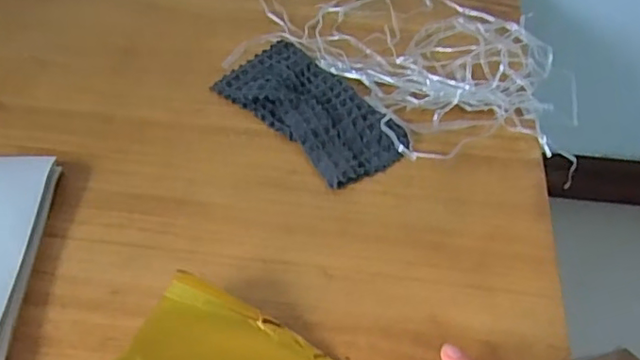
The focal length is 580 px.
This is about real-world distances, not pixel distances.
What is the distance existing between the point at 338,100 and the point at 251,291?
0.208m

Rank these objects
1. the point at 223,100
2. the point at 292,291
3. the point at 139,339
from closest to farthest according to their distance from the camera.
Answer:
the point at 139,339
the point at 292,291
the point at 223,100

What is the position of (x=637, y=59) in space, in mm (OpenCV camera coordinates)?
(613, -232, 1109)

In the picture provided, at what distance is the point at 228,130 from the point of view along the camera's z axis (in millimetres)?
539

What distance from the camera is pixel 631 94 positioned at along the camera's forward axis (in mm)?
1143

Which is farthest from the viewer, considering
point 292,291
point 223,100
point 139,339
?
point 223,100

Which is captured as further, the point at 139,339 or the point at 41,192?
the point at 41,192

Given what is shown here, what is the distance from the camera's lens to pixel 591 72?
1.186m

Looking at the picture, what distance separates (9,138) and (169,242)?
19.4 centimetres

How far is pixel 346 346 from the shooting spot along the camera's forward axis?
0.413 metres

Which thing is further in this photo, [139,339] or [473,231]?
[473,231]

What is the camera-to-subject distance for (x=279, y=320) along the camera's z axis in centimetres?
42.4

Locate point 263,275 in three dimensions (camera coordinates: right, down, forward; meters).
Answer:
(-0.044, 0.075, 0.449)

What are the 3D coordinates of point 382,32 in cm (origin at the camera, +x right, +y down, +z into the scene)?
(6.8, -16.1, 62.6)

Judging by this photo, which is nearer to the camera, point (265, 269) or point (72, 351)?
point (72, 351)

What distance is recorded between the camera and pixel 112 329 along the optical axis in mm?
417

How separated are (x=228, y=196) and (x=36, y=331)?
178 millimetres

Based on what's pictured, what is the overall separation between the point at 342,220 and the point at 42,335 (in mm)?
240

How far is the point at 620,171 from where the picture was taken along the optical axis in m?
1.245

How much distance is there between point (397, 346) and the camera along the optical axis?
41.5 cm

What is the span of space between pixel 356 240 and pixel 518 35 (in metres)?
0.320

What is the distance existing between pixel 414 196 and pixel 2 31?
18.43 inches

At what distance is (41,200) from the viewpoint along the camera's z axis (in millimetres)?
461
